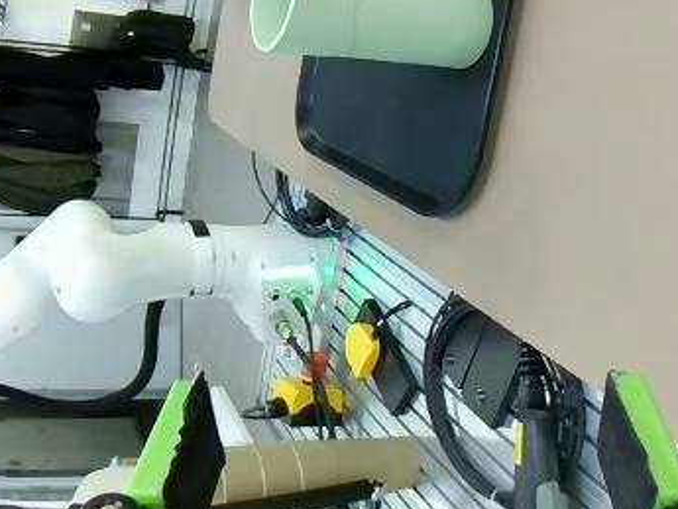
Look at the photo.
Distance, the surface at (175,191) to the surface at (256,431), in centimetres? About 352 centimetres
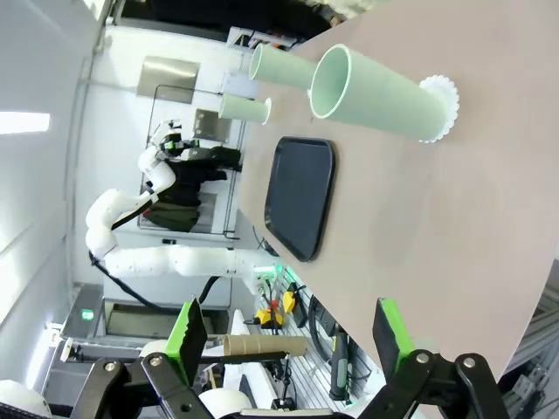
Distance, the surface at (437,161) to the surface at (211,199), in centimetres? About 436 centimetres
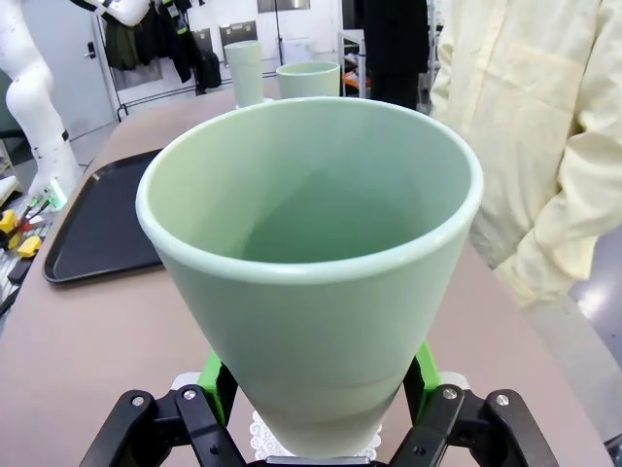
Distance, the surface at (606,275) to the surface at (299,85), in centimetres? About 189 centimetres
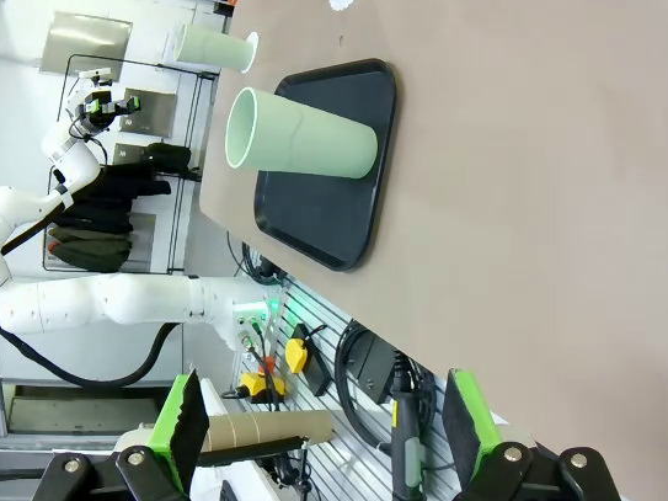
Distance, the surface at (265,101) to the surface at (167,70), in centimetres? About 407 centimetres
